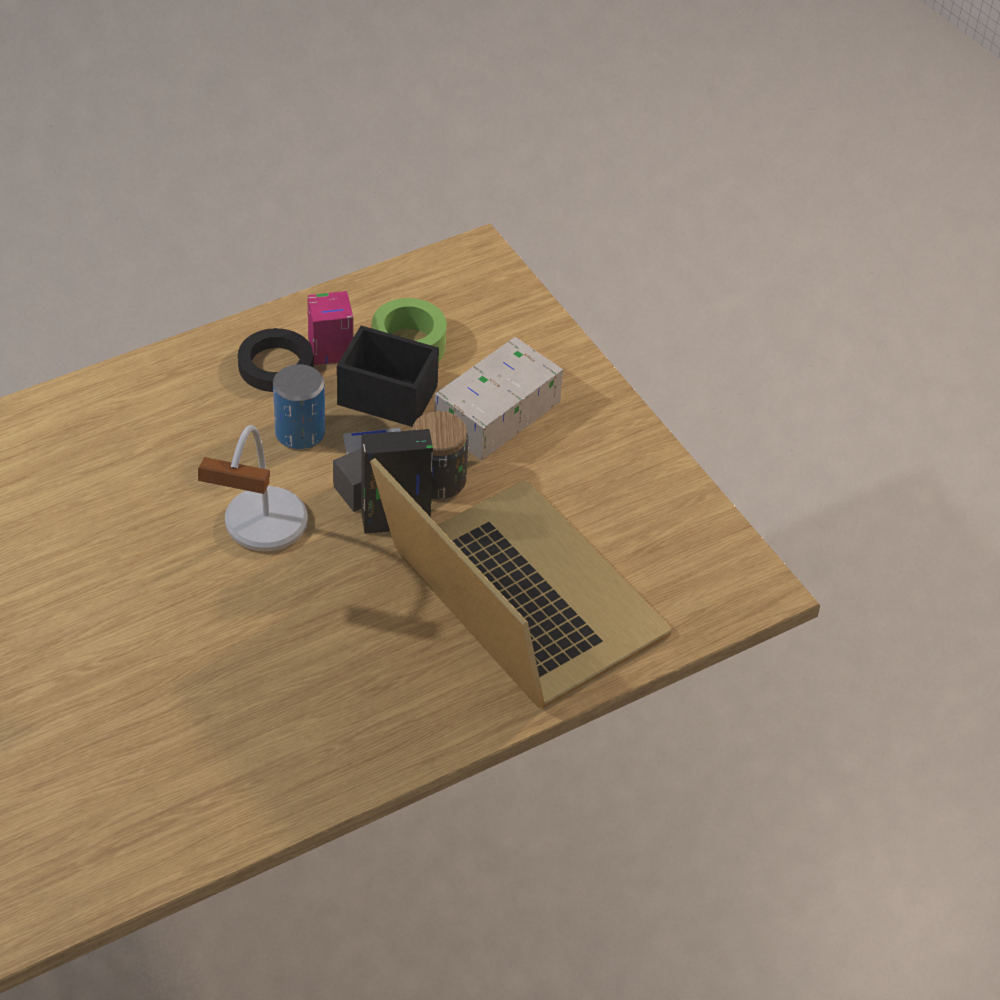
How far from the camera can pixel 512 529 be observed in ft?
10.472

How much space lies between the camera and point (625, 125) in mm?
5283

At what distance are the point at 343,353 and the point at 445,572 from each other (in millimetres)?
542

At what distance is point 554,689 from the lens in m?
3.005

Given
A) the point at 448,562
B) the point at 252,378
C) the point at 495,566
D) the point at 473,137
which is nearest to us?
the point at 448,562

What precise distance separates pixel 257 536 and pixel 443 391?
359 mm

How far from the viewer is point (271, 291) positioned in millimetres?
4845

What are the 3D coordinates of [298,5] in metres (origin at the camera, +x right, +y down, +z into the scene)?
(-0.498, -1.221, 5.537)

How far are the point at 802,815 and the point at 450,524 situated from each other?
1141 millimetres

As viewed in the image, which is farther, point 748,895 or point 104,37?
point 104,37

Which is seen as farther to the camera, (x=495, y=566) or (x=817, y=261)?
(x=817, y=261)

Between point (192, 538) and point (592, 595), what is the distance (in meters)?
0.571

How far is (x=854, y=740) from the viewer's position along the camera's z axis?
4115 millimetres

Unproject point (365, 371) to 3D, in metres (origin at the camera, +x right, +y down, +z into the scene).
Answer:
(-0.197, -0.189, 3.291)

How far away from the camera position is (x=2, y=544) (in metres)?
3.144

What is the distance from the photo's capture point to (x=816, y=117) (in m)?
5.337

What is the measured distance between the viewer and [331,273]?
489.2cm
